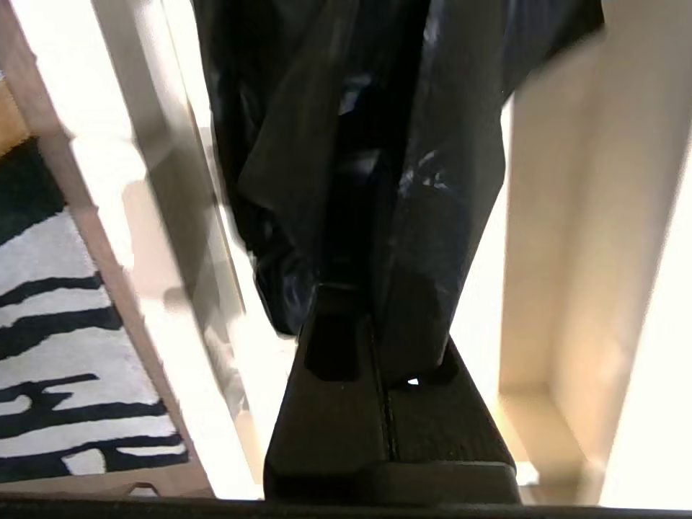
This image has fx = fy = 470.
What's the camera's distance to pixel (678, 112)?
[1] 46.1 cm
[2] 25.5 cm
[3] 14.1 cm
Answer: [3] 14.1 cm
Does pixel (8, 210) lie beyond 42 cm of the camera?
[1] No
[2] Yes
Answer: [2] Yes
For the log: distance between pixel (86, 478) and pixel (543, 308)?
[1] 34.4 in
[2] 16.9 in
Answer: [1] 34.4 in
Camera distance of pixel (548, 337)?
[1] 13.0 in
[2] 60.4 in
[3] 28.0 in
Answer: [1] 13.0 in
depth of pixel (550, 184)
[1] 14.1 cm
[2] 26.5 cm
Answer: [2] 26.5 cm
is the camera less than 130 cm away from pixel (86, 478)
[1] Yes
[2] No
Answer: [1] Yes
